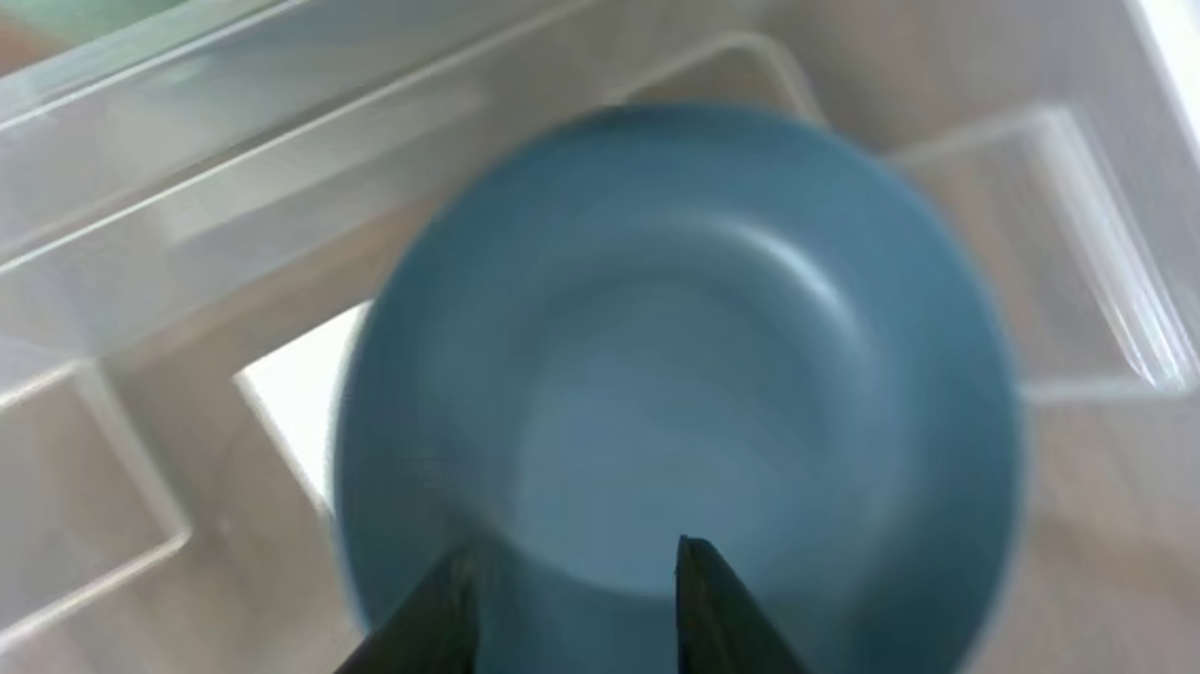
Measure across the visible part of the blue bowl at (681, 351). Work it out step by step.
Actual span ≈ 19.3 cm
Opposite edges: (343, 408), (1017, 408)
Span in pixels = 1017 − 343 = 674 px
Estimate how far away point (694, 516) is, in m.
0.234
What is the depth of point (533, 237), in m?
0.223
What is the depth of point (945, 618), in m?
0.197
